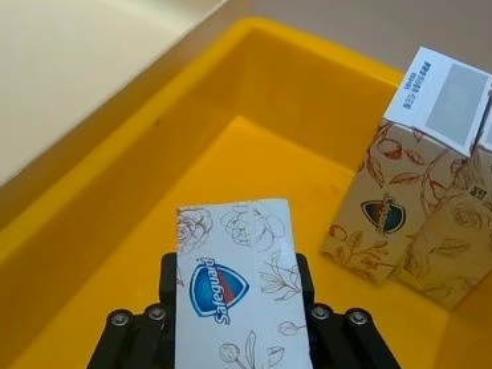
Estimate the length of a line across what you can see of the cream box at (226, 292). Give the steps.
Physical size ≈ 3.5 cm
Opposite edges: (176, 293), (302, 291)
Size in pixels = √((302 - 176)² + (293 - 291)²) = 126 px
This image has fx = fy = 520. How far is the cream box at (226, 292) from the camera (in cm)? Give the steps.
Distance = focal length · physical size / size in pixels = 520 · 3.5 / 126 = 14.4 cm
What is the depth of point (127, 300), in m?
0.250
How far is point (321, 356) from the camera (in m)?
0.141
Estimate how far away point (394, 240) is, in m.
0.238
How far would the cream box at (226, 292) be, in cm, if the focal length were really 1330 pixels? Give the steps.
Distance = focal length · physical size / size in pixels = 1330 · 3.5 / 126 = 36.9 cm
